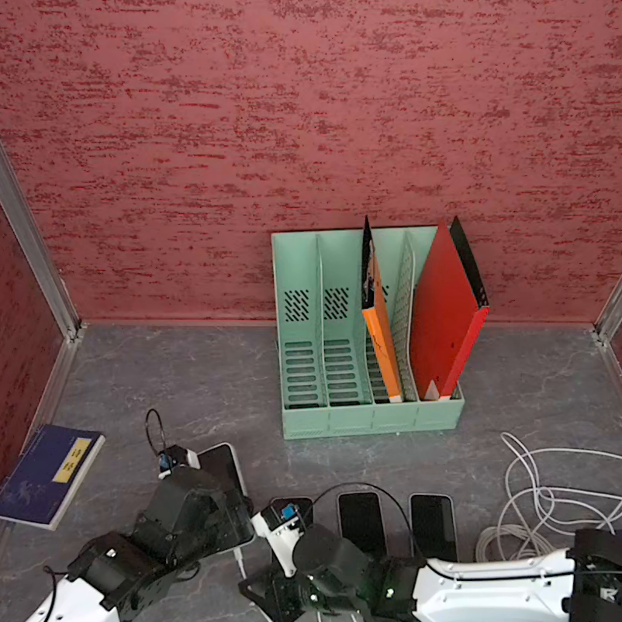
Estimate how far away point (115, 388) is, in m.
1.122
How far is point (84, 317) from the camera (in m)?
1.266
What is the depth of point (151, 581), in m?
0.553
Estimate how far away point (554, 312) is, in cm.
125.1
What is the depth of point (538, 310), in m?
1.243
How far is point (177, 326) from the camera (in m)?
1.236
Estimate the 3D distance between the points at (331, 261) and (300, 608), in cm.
60.9
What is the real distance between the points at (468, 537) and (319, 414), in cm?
32.1
